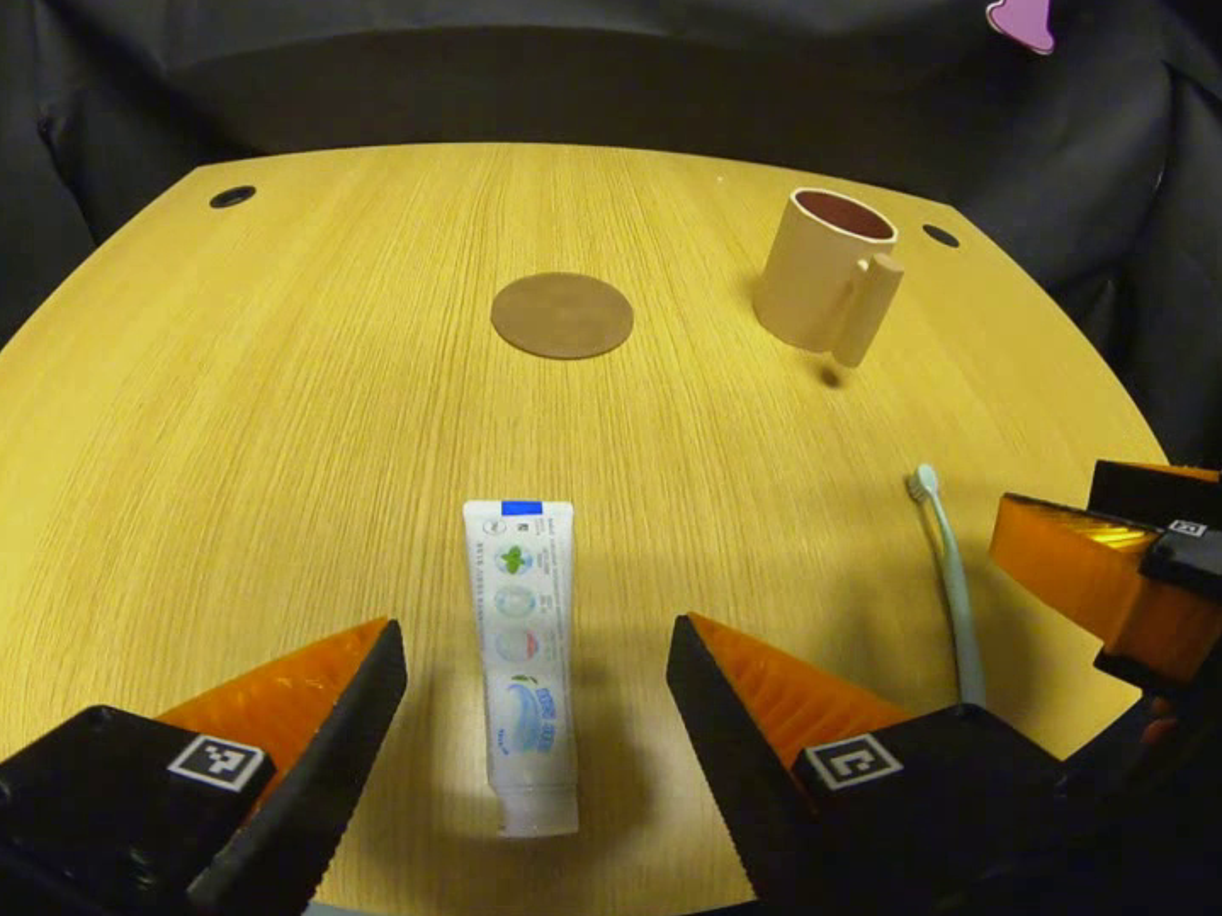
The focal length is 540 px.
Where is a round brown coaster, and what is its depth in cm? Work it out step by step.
Location: (561, 315)
Edge pixels: (492, 315), (633, 315)
Size in the image = 633 - 492 = 141 px
Actual size ≈ 8.9 cm
Distance from the camera = focal length * actual size / size in the image = 540 * 8.9 / 141 = 34.1 cm
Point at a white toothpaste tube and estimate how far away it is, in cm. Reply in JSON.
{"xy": [517, 740], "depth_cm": 14.2}
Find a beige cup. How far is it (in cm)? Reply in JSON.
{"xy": [826, 289], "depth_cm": 28.8}
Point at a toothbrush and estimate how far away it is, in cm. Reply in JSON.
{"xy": [925, 490], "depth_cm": 23.7}
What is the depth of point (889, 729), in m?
0.07
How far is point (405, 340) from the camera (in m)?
0.32
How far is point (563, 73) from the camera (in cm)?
49.1
